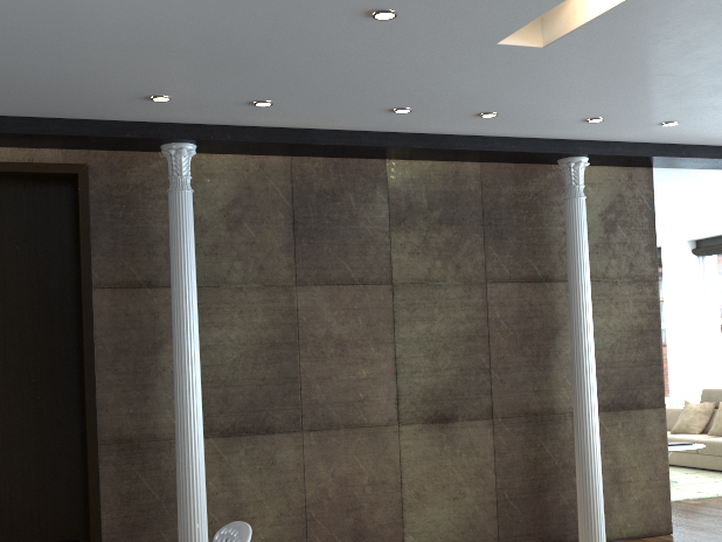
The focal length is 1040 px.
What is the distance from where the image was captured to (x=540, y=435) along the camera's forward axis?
25.3 feet

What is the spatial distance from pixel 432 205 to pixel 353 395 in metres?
1.51

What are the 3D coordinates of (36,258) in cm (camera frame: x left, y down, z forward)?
(212, -8, 676)

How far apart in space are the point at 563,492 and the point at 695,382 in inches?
300

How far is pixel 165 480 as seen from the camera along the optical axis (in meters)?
6.68

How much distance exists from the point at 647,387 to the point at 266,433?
3.11 meters

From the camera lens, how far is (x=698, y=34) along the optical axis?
5.20 m

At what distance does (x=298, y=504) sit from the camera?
6989 millimetres

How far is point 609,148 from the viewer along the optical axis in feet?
25.1

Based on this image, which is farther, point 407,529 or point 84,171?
point 407,529

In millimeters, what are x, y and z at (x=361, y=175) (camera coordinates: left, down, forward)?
(-4, -672, 7396)

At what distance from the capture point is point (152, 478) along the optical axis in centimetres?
665

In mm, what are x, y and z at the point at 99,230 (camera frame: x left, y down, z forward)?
(1686, -258, 6696)

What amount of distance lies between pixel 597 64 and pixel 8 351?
4019 mm

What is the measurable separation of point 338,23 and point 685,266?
36.4 feet

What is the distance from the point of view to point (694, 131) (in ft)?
24.5

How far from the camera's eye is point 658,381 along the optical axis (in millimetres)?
8142

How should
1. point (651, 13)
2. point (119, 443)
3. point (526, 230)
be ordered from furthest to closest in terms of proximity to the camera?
point (526, 230) > point (119, 443) > point (651, 13)

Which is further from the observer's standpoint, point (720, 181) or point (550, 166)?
point (720, 181)

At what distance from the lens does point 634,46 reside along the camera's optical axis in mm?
5339

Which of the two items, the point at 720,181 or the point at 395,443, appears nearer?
the point at 395,443

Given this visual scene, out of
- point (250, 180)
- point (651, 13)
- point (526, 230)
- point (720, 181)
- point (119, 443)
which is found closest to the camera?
point (651, 13)

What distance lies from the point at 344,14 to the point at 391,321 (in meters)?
3.11
